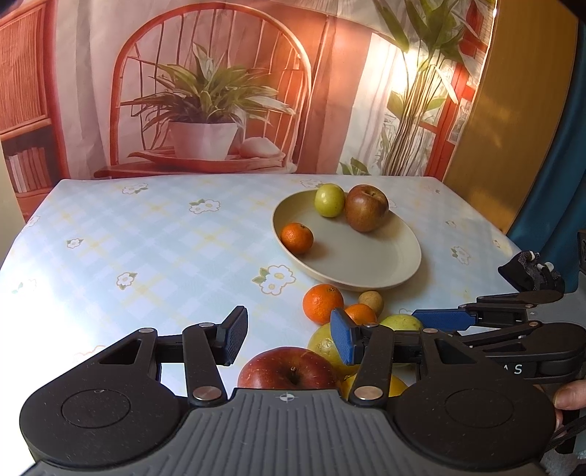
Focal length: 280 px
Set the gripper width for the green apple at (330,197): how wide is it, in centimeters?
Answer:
4.1
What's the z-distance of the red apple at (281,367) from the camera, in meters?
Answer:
0.159
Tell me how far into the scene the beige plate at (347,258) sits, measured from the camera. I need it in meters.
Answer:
0.329
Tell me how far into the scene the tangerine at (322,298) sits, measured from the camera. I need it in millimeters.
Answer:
242
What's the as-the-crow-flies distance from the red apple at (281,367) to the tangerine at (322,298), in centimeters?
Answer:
9.5
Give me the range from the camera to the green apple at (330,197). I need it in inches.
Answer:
14.4
